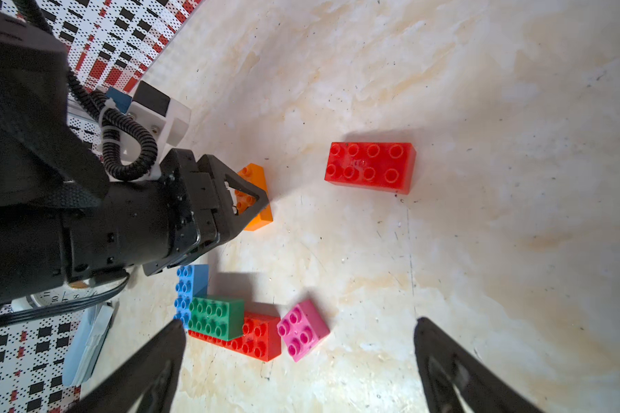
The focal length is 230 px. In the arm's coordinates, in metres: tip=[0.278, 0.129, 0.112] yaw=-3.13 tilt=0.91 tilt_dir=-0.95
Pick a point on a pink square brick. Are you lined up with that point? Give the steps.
Pink square brick: pixel (302, 326)
Spot straight below the gripper: (377, 302)
Gap right in the image ≈ -0.059 m
Gap up in the image ≈ -0.020 m
Image right, in the arm's axes = (cos(yaw), sin(yaw)) = (cos(-3.13), sin(-3.13)) = (-1.000, -0.012)
Image up, in the arm's axes = (-sin(yaw), cos(yaw)) = (0.012, -1.000)
Move = gap right × image right + gap up × image up = -0.059 × (-1.000, -0.012) + (-0.020) × (0.012, -1.000) = (0.059, 0.021) m
Target = tip + move = (0.278, 0.129) + (0.059, 0.021) = (0.337, 0.150) m
Length of the move = √(0.059² + 0.021²) = 0.063 m
Lined up (within 0.02 m)? 0.063 ≥ 0.02, so no
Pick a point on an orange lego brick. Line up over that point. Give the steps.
Orange lego brick: pixel (251, 172)
Spot straight below the gripper: (377, 302)
Gap right in the image ≈ -0.122 m
Gap up in the image ≈ 0.118 m
Image right, in the arm's axes = (cos(yaw), sin(yaw)) = (cos(-3.13), sin(-3.13)) = (-1.000, -0.012)
Image up, in the arm's axes = (-sin(yaw), cos(yaw)) = (0.012, -1.000)
Move = gap right × image right + gap up × image up = -0.122 × (-1.000, -0.012) + 0.118 × (0.012, -1.000) = (0.123, -0.117) m
Target = tip + move = (0.278, 0.129) + (0.123, -0.117) = (0.401, 0.012) m
Length of the move = √(0.123² + (-0.117)²) = 0.170 m
Lined up before the move (within 0.02 m)? 0.170 ≥ 0.02, so no
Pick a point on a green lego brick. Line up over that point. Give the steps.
Green lego brick: pixel (217, 313)
Spot straight below the gripper: (377, 302)
Gap right in the image ≈ -0.145 m
Gap up in the image ≈ -0.018 m
Image right, in the arm's axes = (cos(yaw), sin(yaw)) = (cos(-3.13), sin(-3.13)) = (-1.000, -0.012)
Image up, in the arm's axes = (-sin(yaw), cos(yaw)) = (0.012, -1.000)
Move = gap right × image right + gap up × image up = -0.145 × (-1.000, -0.012) + (-0.018) × (0.012, -1.000) = (0.145, 0.020) m
Target = tip + move = (0.278, 0.129) + (0.145, 0.020) = (0.423, 0.149) m
Length of the move = √(0.145² + 0.020²) = 0.146 m
Lined up before the move (within 0.02 m)? 0.146 ≥ 0.02, so no
